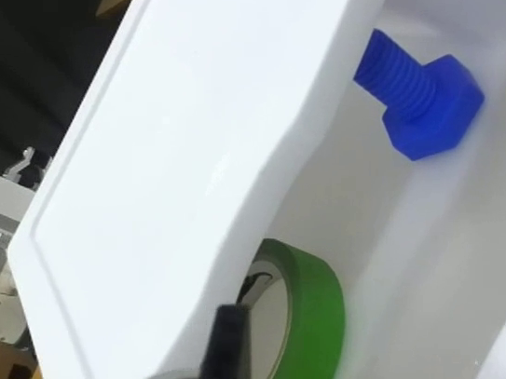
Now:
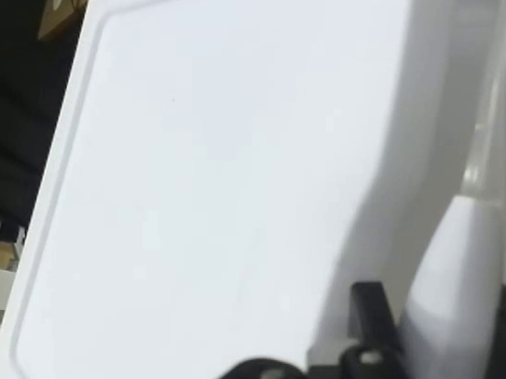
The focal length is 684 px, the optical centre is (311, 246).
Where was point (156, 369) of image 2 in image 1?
[133, 215]
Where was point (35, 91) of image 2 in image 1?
[84, 61]
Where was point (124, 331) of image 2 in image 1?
[117, 196]
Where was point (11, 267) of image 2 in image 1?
[35, 185]
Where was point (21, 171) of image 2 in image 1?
[57, 132]
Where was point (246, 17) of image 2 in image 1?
out of view
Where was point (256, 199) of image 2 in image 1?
[219, 99]
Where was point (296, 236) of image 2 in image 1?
[235, 118]
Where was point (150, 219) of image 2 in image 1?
[151, 120]
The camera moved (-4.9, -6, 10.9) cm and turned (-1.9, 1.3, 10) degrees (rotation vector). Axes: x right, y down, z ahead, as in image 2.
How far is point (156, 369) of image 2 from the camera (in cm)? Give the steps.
In image 1: (133, 215)
Lens distortion: small
Without the rotation = (133, 215) rotated by (1.9, -1.3, -10) degrees = (111, 225)
Shift in y = 225 - 369 = -144 px
Pixels from centre = 225 - 246 = -21 px
Depth = (focal length · move down - pixels from centre · move ahead) / shift = (684 · (-6) - (-21) · 10.9) / (-144) = (-4104 - (-228.9)) / (-144) = -3875.1 / (-144) = 26.9 cm
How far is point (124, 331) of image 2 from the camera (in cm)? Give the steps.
In image 1: (117, 196)
Lens distortion: small
Without the rotation = (117, 196) rotated by (1.9, -1.3, -10) degrees = (92, 209)
Shift in y = 209 - 331 = -122 px
Pixels from centre = 209 - 246 = -37 px
Depth = (focal length · move down - pixels from centre · move ahead) / shift = (684 · (-6) - (-37) · 10.9) / (-122) = (-4104 - (-403.3)) / (-122) = -3700.7 / (-122) = 30.3 cm
